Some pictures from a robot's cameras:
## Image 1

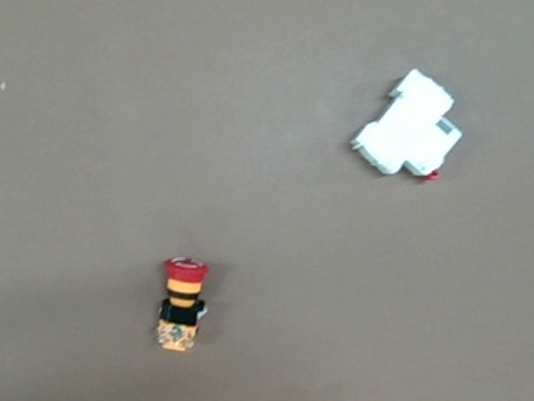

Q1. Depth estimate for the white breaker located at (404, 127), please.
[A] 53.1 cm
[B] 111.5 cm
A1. A

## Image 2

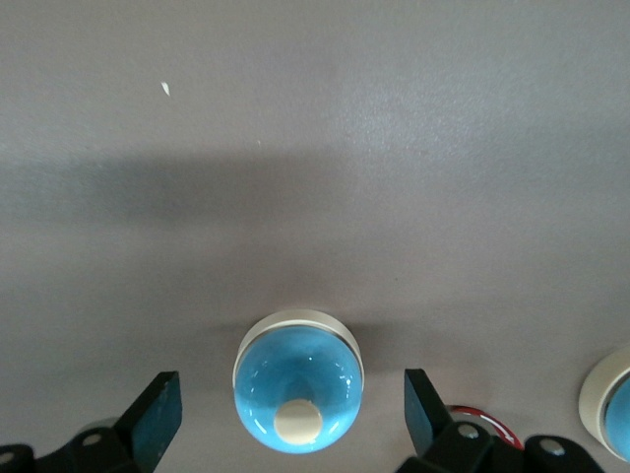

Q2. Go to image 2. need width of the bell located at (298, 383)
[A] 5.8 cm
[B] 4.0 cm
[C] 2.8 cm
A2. A

